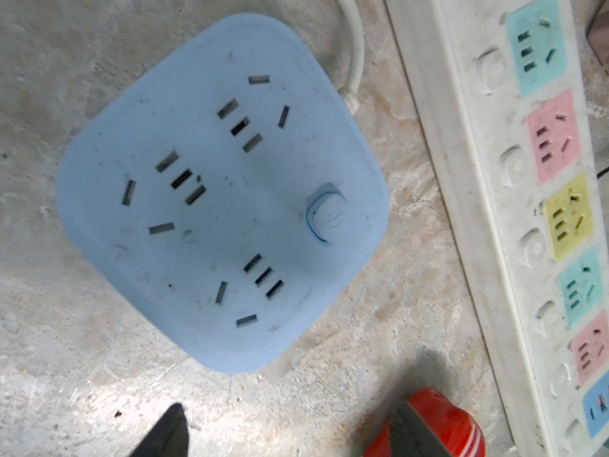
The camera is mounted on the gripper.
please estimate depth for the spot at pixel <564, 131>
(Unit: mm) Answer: The estimated depth of the spot at pixel <564, 131> from the camera is 176 mm.
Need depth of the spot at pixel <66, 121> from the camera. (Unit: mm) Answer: Looking through the camera, the spot at pixel <66, 121> is about 113 mm away.
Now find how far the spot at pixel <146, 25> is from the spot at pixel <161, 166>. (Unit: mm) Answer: The actual distance between the spot at pixel <161, 166> and the spot at pixel <146, 25> is close to 56 mm.
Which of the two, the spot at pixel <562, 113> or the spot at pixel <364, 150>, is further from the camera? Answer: When the spot at pixel <562, 113> and the spot at pixel <364, 150> are compared by camera distance, the farther is the spot at pixel <562, 113>.
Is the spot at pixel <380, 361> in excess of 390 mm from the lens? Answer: no
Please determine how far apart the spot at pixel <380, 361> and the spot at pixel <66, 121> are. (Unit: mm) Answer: The 3D distance between the spot at pixel <380, 361> and the spot at pixel <66, 121> comes to 176 mm.
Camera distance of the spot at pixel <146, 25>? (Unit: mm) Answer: In camera coordinates, the spot at pixel <146, 25> has a depth of 119 mm.
